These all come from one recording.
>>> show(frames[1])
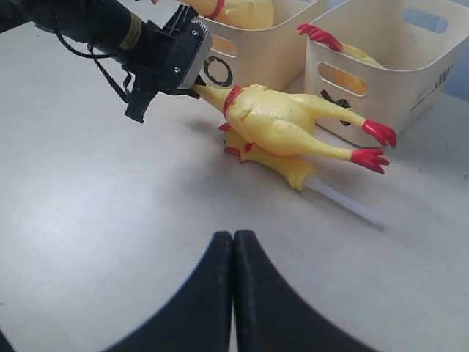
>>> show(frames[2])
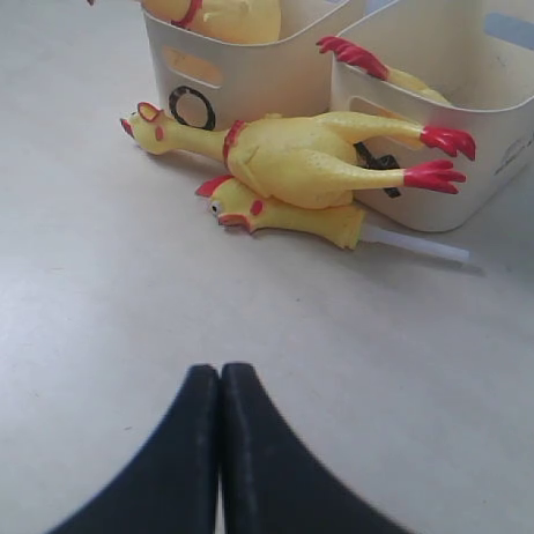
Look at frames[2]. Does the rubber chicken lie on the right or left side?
Right
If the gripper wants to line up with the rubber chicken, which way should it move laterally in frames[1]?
Right
